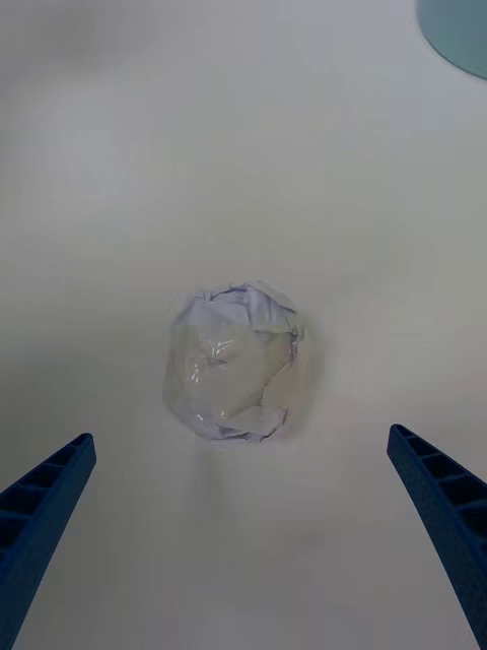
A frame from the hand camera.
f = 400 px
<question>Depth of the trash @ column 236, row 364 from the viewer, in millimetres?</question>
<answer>Around 171 mm.</answer>
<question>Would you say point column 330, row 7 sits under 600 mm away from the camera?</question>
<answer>Yes.</answer>
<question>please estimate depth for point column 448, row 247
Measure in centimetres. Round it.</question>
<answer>Around 25 cm.</answer>
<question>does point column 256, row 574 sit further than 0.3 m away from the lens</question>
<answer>No.</answer>
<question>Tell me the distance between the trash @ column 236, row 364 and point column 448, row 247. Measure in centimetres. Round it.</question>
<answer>Around 17 cm.</answer>
